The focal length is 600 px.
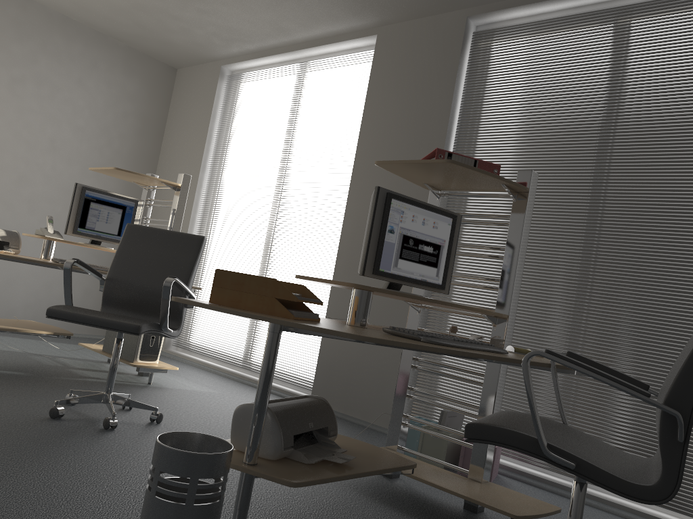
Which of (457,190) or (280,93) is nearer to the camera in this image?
(457,190)

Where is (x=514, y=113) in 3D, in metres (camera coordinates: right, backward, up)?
(1.09, -3.90, 0.95)

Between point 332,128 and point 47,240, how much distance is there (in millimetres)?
2394

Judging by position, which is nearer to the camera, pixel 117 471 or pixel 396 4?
pixel 117 471

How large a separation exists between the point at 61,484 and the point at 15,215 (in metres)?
4.06

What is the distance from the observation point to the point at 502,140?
3928 millimetres

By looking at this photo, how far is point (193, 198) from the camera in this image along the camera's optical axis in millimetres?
5941

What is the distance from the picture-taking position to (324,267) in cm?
491

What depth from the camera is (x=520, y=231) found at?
8.99 feet

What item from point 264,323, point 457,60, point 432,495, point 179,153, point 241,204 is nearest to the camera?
point 432,495

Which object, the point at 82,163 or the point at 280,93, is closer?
the point at 280,93

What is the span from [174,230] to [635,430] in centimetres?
336

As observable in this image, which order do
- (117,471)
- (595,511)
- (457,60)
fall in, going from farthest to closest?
(457,60)
(595,511)
(117,471)

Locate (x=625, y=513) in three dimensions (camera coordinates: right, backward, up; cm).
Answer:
(140, -302, -128)

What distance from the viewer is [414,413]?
4.00 m

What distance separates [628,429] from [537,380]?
545 millimetres

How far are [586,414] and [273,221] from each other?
310 centimetres

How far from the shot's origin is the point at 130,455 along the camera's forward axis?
8.47 ft

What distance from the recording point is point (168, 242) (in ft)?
11.4

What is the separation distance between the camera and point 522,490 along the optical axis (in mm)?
3176

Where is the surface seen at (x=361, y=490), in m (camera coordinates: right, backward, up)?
(0.07, -2.69, -1.04)

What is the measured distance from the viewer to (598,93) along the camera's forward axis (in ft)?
11.7

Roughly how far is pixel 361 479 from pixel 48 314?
1.70m
